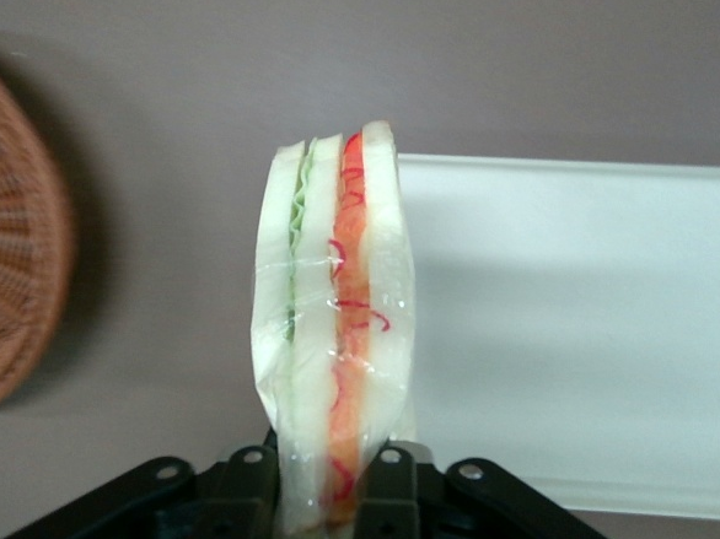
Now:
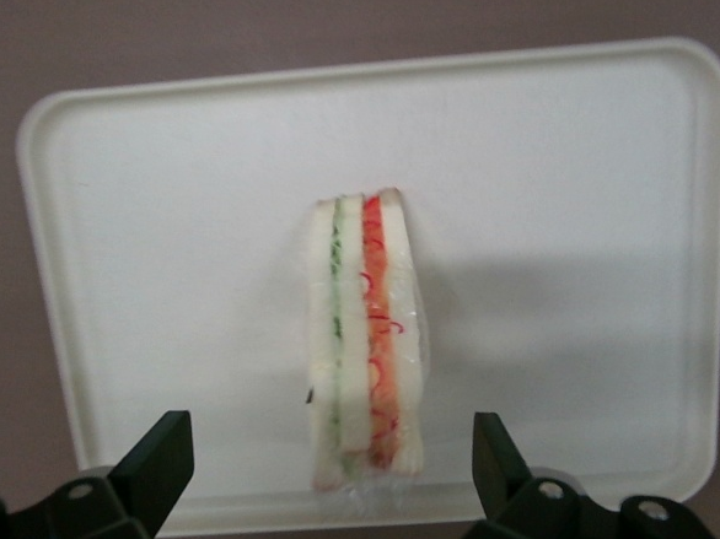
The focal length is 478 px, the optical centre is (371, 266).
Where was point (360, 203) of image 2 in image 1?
moved
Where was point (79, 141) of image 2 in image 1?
hidden
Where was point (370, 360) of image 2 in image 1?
moved
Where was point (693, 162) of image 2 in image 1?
out of view
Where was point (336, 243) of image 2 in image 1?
moved
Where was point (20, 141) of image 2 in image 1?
hidden
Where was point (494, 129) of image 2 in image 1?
[665, 215]
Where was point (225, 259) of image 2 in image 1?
[438, 286]
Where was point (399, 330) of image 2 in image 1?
moved
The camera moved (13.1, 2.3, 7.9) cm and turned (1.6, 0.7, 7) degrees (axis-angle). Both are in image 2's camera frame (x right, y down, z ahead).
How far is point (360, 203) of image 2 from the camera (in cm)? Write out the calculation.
Same point in image 1: it moved, so can't triangulate
Depth by eye ≈ 25.8 cm
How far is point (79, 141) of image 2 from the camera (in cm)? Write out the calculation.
Same point in image 1: hidden, so can't triangulate
Depth by eye ≈ 26.4 cm
